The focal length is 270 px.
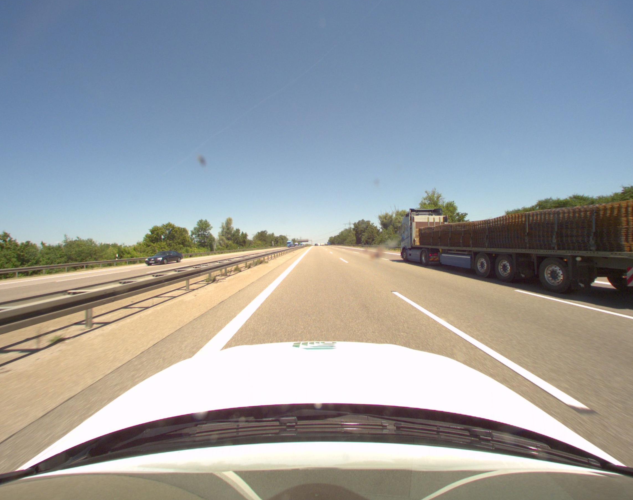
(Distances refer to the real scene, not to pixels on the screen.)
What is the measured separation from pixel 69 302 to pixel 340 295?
18.9 ft

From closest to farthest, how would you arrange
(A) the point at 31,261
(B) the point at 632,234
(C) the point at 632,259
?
(B) the point at 632,234, (C) the point at 632,259, (A) the point at 31,261

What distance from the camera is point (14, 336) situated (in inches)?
184

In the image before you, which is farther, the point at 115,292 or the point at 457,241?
the point at 457,241

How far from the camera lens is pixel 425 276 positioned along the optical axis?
11.9 metres

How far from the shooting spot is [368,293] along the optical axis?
25.9 ft

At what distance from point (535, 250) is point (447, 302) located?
425 centimetres

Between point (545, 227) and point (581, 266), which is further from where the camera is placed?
point (545, 227)

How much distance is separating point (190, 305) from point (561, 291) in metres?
10.4

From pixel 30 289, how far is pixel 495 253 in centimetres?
1988

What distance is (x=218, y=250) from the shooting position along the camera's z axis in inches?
2851

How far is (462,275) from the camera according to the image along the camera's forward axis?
1186cm

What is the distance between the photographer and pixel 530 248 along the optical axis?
894 centimetres

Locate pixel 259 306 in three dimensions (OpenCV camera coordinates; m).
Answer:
(-1.36, 1.33, 6.44)

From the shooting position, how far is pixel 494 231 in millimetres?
10647

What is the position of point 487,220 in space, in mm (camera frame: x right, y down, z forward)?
(6874, -1188, 10967)

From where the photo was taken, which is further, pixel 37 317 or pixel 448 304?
pixel 448 304

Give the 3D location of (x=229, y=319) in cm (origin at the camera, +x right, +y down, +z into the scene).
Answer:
(-174, 135, 535)

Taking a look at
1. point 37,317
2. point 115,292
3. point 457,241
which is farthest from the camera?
point 457,241

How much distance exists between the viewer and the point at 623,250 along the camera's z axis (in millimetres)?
6335

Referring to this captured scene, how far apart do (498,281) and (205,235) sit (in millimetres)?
71039

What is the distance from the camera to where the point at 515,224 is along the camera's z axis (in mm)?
9562

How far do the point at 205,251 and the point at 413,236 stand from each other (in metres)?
51.7
